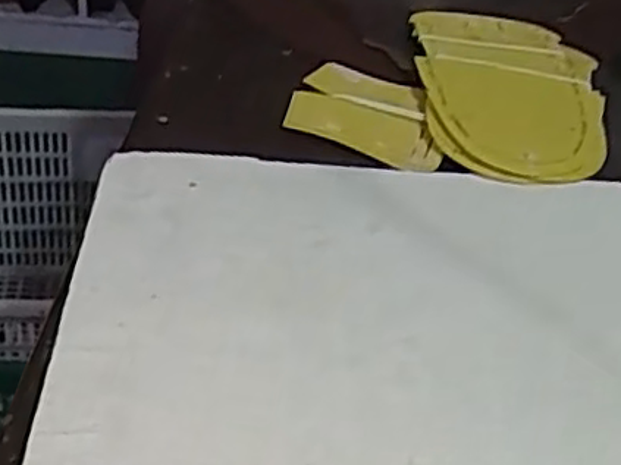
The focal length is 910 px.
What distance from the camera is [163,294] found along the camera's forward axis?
1.184 feet

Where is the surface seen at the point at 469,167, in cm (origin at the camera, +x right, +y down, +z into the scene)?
(7.9, -3.2, 46.2)

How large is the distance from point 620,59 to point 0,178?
1028 millimetres

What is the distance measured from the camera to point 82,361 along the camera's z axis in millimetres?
328

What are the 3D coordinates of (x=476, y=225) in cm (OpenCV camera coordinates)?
(7.6, -0.3, 42.4)

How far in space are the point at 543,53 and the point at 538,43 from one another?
0.050 feet

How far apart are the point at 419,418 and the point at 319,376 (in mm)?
39

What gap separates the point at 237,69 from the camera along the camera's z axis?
1.865 ft

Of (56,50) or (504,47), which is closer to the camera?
(504,47)

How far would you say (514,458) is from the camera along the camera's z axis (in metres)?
0.318

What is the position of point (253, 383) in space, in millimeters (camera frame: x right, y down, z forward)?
(-21, 55, 331)

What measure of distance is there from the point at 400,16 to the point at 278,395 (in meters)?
0.341

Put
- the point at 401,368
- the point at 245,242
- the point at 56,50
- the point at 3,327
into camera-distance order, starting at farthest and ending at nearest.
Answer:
the point at 56,50
the point at 3,327
the point at 245,242
the point at 401,368

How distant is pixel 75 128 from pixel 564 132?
38.29 inches

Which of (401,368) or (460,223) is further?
(460,223)

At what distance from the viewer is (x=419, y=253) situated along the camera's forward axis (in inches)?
15.94

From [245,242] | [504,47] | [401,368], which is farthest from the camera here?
[504,47]

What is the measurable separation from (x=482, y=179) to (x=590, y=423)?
15.4 centimetres

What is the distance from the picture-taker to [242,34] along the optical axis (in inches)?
22.38

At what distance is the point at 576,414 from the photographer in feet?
1.107

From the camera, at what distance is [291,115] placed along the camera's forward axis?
479 mm

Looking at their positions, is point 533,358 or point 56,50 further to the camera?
point 56,50

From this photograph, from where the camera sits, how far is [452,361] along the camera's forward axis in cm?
35.1
